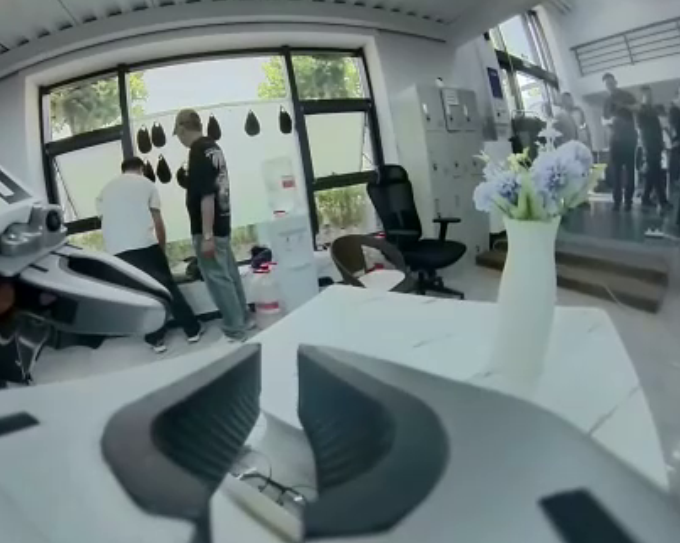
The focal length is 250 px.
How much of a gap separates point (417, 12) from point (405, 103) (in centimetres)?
134.2

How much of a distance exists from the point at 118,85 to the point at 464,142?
346.3cm

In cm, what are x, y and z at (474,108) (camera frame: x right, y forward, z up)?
(155.6, 235.0, 166.0)

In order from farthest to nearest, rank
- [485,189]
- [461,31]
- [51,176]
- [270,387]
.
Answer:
[461,31]
[51,176]
[270,387]
[485,189]

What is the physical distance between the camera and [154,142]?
172.6cm

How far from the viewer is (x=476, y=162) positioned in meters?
2.493

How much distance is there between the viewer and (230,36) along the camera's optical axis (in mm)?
1501

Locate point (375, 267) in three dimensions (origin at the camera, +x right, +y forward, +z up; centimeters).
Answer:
(30.3, 221.6, 3.2)

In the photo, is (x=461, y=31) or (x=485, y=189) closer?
(x=485, y=189)

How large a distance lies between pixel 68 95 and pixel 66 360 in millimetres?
2535

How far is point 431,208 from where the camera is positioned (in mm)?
2340

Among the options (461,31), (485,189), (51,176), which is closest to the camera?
(485,189)

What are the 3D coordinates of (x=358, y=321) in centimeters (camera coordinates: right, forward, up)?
(4.3, 58.6, -11.2)

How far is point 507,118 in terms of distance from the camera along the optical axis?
3270 mm

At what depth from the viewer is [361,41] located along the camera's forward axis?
2.141m

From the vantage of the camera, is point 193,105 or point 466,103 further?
point 466,103

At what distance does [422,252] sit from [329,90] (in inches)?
77.78

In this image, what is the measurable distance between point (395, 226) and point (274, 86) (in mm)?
1851

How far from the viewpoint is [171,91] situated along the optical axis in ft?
5.454

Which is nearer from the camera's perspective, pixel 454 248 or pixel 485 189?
pixel 485 189

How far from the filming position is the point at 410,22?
2.107m

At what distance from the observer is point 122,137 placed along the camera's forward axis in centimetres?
152.5

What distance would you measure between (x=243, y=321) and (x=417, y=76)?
3110 mm
